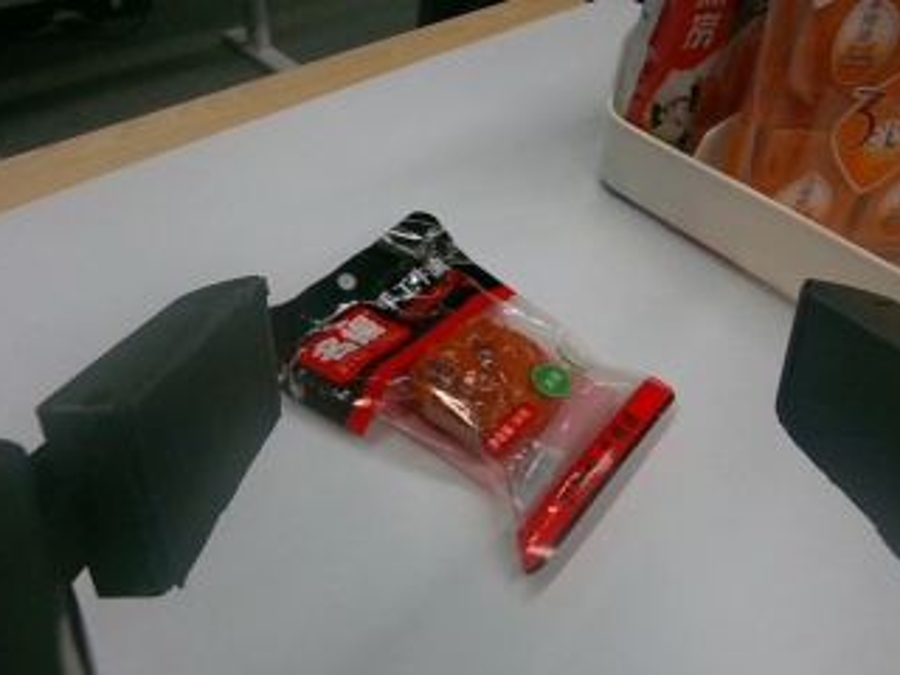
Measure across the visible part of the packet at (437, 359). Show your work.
Actual size ≈ 15.5 cm
Edge pixels: (325, 276), (607, 486)
Size in the image = sqrt((607 - 325)^2 + (486 - 276)^2) = 352 px
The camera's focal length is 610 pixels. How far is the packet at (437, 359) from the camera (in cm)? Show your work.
Depth = focal length * actual size / size in the image = 610 * 15.5 / 352 = 26.9 cm
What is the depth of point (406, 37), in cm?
52.7
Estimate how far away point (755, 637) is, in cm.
21.2
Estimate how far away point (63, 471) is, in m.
0.062
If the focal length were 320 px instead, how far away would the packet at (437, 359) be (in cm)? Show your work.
Depth = focal length * actual size / size in the image = 320 * 15.5 / 352 = 14.1 cm
